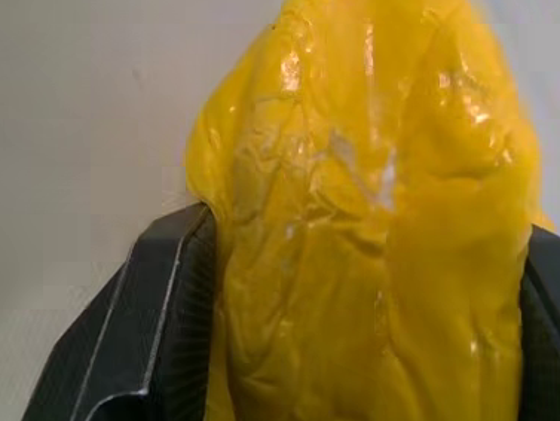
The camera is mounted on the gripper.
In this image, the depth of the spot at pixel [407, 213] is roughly 2.8 inches.
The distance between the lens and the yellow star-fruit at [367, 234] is 2.8 inches.
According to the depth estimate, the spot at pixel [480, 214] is 2.7 inches from the camera.
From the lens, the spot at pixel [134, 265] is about 2.8 inches away.
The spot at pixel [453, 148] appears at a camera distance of 2.8 inches.
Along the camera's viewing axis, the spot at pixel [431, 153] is 2.8 inches out.
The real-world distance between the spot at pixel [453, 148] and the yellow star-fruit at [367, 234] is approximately 0.6 inches.
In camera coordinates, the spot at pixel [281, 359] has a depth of 2.9 inches.
